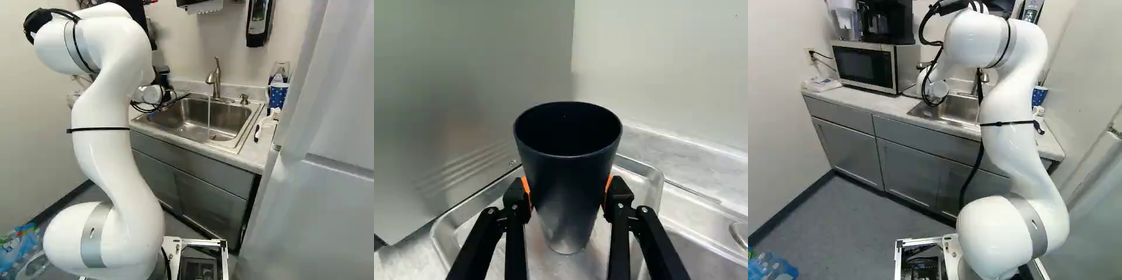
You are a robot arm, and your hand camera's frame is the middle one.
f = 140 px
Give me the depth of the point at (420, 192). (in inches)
about 6 inches
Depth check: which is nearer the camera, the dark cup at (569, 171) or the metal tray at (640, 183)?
the dark cup
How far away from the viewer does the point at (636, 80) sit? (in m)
about 0.29 meters
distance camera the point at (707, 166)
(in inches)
about 10 inches
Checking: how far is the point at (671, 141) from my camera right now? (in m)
about 0.28 meters
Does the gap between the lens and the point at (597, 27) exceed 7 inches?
yes
